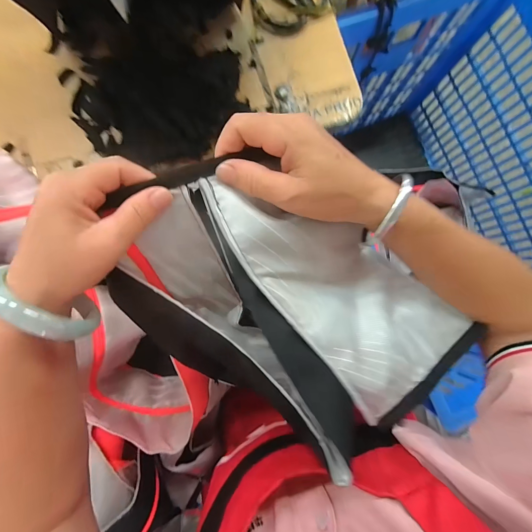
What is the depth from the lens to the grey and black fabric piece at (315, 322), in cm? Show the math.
Opposite edges: (120, 189), (410, 411)
Actual size across the view ≈ 31.9 cm
Size in the image = √((410 − 120)² + (411 − 189)²) = 365 px
Focal length ≈ 280 px
Distance = focal length × actual size ÷ size in the image = 280 × 31.9 ÷ 365 = 24.5 cm
